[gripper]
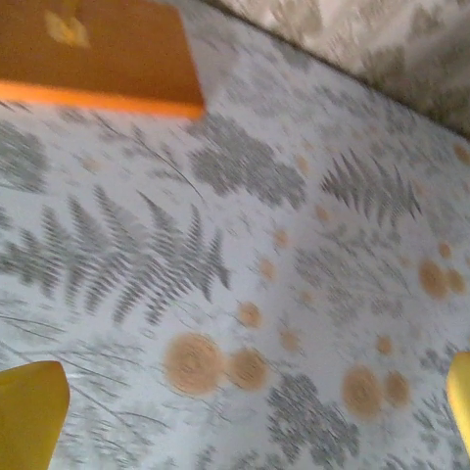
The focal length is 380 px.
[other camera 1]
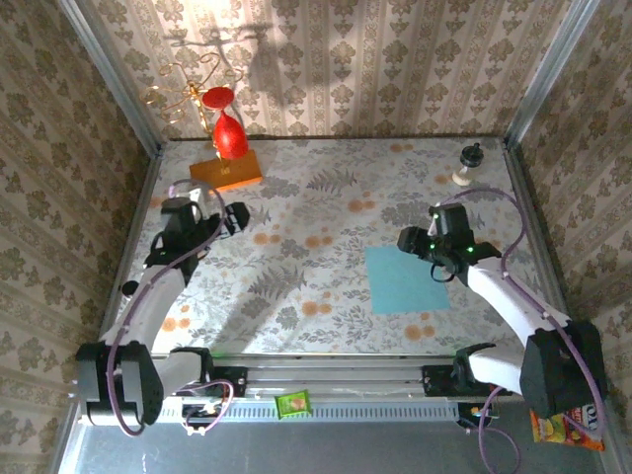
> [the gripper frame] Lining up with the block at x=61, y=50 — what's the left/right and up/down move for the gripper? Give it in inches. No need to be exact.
Slide 6 in to the left and 3 in up.
